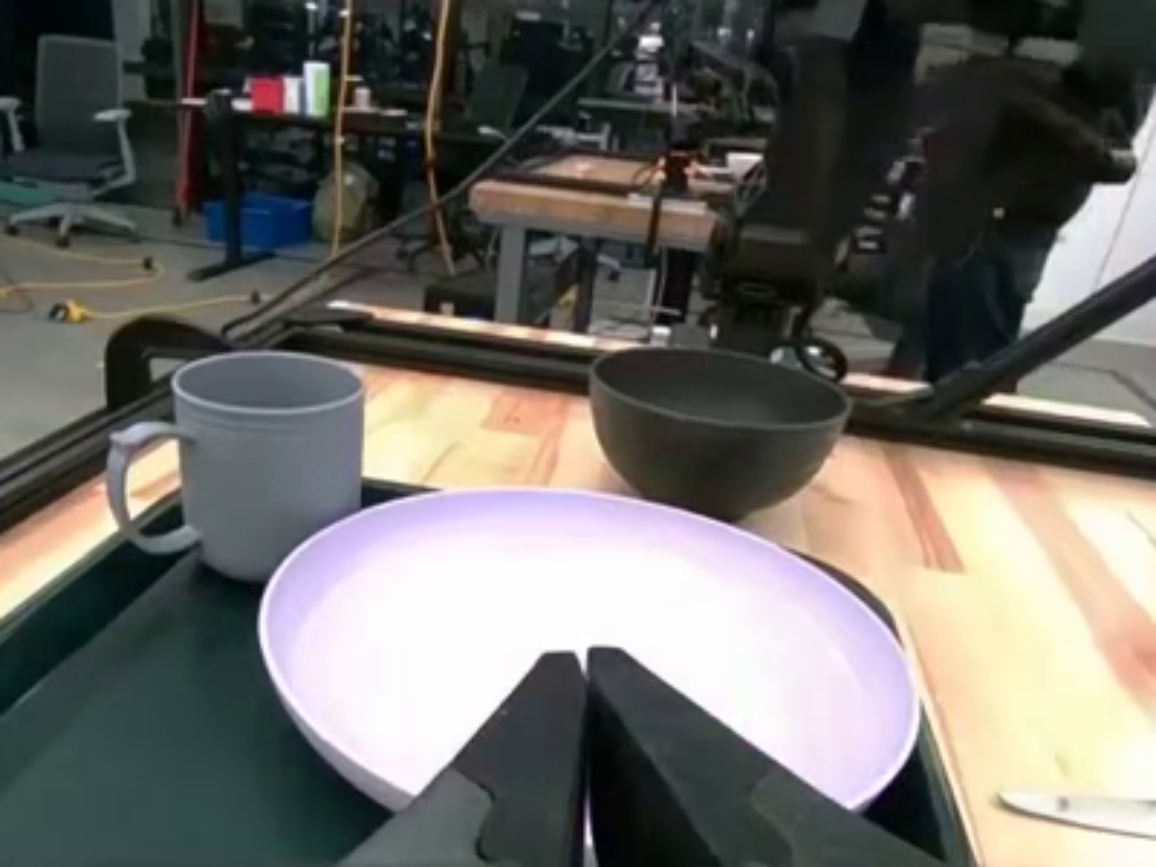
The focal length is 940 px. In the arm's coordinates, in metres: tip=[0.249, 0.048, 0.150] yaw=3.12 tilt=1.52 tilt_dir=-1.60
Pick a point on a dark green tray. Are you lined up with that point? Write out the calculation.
Dark green tray: at (99, 749)
Spot straight below the gripper: below the image
Gap right in the image ~ -0.145 m
Gap up in the image ~ 0.185 m
Image right, in the arm's axes = (cos(yaw), sin(yaw)) = (cos(3.12), sin(3.12)) = (-1.000, 0.022)
Image up, in the arm's axes = (-sin(yaw), cos(yaw)) = (-0.022, -1.000)
Move = gap right * image right + gap up * image up = -0.145 * (-1.000, 0.022) + 0.185 * (-0.022, -1.000) = (0.141, -0.188) m
Target = tip + move = (0.249, 0.048) + (0.141, -0.188) = (0.390, -0.140) m
Distance to move = sqrt(0.141**2 + (-0.188)**2) = 0.235 m
Lined up (within 0.02 m)? 0.235 >= 0.02, so no
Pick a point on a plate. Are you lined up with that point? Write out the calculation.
Plate: at (452, 582)
Spot straight below the gripper: below the image
Gap right in the image ~ -0.027 m
Gap up in the image ~ 0.305 m
Image right, in the arm's axes = (cos(yaw), sin(yaw)) = (cos(3.12), sin(3.12)) = (-1.000, 0.022)
Image up, in the arm's axes = (-sin(yaw), cos(yaw)) = (-0.022, -1.000)
Move = gap right * image right + gap up * image up = -0.027 * (-1.000, 0.022) + 0.305 * (-0.022, -1.000) = (0.020, -0.306) m
Target = tip + move = (0.249, 0.048) + (0.020, -0.306) = (0.269, -0.258) m
Distance to move = sqrt(0.020**2 + (-0.306)**2) = 0.307 m
Lined up (within 0.02 m)? 0.307 >= 0.02, so no
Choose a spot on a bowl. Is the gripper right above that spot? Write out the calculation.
Bowl: at (735, 449)
Spot straight below the gripper: below the image
Gap right in the image ~ 0.114 m
Gap up in the image ~ 0.372 m
Image right, in the arm's axes = (cos(yaw), sin(yaw)) = (cos(3.12), sin(3.12)) = (-1.000, 0.022)
Image up, in the arm's axes = (-sin(yaw), cos(yaw)) = (-0.022, -1.000)
Move = gap right * image right + gap up * image up = 0.114 * (-1.000, 0.022) + 0.372 * (-0.022, -1.000) = (-0.122, -0.369) m
Target = tip + move = (0.249, 0.048) + (-0.122, -0.369) = (0.127, -0.321) m
Distance to move = sqrt((-0.122)**2 + (-0.369)**2) = 0.389 m
Lined up (within 0.02 m)? 0.389 >= 0.02, so no
